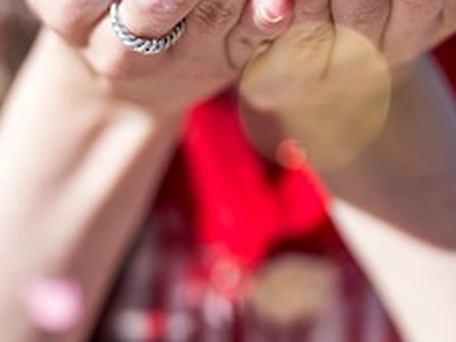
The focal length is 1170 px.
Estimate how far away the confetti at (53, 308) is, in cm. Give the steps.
Edge pixels: (24, 304), (84, 304)
Physical size: about 2.5 cm
Size in the image = 84 - 24 = 60 px
Distance = focal length * physical size / size in the image = 1170 * 2.5 / 60 = 48.8 cm
